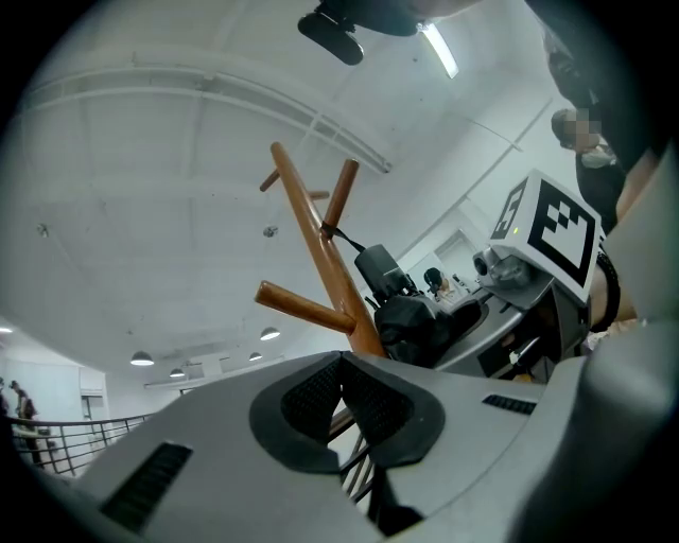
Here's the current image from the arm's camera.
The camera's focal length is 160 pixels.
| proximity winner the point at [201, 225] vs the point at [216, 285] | The point at [201, 225] |
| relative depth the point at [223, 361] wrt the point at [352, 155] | 2.97 m |
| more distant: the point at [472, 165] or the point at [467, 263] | The point at [467, 263] |
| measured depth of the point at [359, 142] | 1.86 m |
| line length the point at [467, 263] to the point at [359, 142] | 4.08 m |
